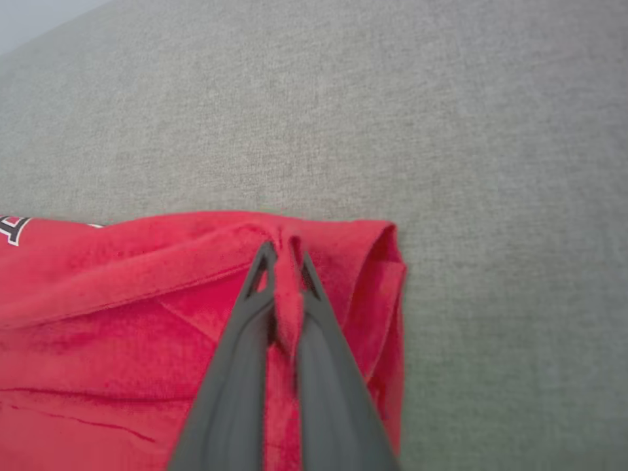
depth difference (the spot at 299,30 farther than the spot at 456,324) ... 2.8 inches
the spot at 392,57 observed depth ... 6.9 inches
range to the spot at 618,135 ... 5.4 inches
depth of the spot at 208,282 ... 5.5 inches
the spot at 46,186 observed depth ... 8.3 inches
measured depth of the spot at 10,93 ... 11.6 inches
